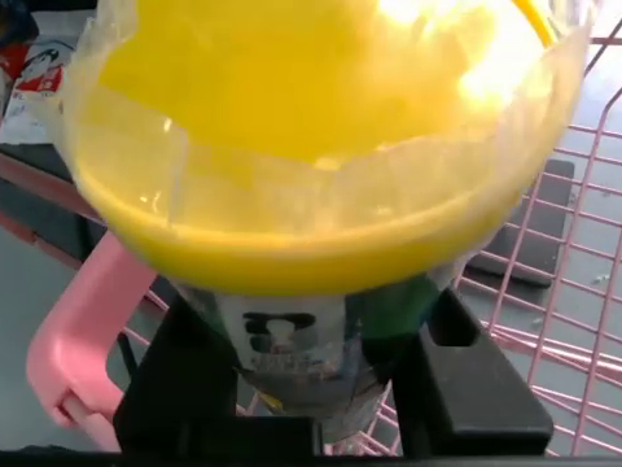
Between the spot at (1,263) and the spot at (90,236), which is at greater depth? The spot at (1,263).
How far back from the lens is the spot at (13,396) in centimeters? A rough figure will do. Approx. 95 centimetres.
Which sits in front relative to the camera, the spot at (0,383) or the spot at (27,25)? The spot at (27,25).
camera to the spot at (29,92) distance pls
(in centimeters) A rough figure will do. Approx. 57 centimetres.
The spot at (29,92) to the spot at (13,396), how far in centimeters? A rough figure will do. Approx. 76 centimetres.
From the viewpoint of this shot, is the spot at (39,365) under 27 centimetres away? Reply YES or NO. YES.
